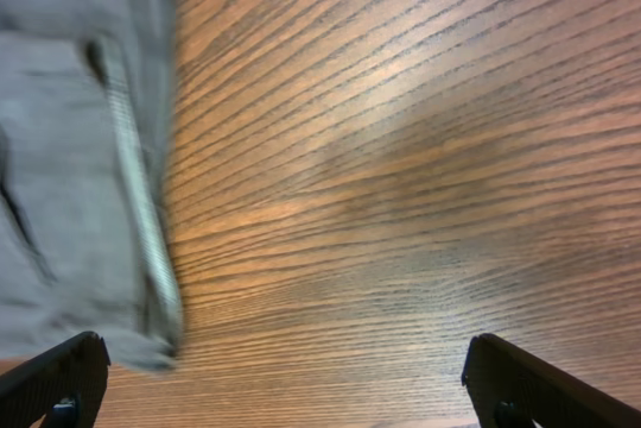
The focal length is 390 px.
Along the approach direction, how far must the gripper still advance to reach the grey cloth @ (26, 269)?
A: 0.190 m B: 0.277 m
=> A
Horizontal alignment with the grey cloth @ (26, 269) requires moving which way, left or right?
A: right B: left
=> B
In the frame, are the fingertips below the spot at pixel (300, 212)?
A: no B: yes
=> B
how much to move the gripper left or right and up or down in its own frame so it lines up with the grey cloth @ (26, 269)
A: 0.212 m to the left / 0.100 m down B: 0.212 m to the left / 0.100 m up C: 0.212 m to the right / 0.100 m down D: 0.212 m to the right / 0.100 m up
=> A
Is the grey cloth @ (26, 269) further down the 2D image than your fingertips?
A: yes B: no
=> B
